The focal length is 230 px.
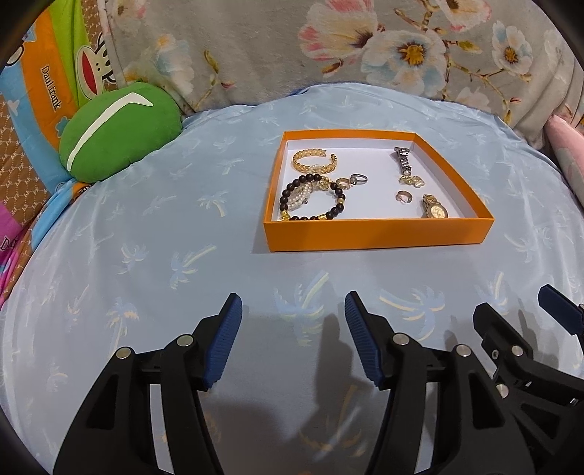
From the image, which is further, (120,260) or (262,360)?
(120,260)

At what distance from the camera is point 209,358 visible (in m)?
0.068

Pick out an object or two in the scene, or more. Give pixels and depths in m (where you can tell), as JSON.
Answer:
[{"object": "open gold ring", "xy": [403, 196]}, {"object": "pale blue palm-print sheet", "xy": [146, 256], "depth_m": 0.192}, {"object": "pearl bracelet", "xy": [302, 193]}, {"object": "gold watch", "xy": [434, 208], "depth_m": 0.185}]

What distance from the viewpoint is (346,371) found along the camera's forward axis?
0.111m

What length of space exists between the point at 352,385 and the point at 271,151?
1.040 ft

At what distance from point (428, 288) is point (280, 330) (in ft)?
0.364

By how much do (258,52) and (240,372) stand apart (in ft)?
1.894

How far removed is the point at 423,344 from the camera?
113 millimetres

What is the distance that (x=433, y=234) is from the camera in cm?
16.0

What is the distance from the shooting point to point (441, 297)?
0.441ft

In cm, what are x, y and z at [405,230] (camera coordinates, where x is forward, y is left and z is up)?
(16.0, -8.8, 0.6)

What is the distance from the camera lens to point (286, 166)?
0.283 m

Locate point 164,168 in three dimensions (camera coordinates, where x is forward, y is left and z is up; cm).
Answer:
(34.0, 22.7, 12.3)

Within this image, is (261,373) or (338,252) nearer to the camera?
(261,373)

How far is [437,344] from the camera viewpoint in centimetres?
11.1

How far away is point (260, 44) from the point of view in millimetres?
369

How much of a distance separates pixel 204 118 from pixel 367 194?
1.473 ft

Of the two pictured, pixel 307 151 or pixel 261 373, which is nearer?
pixel 261 373
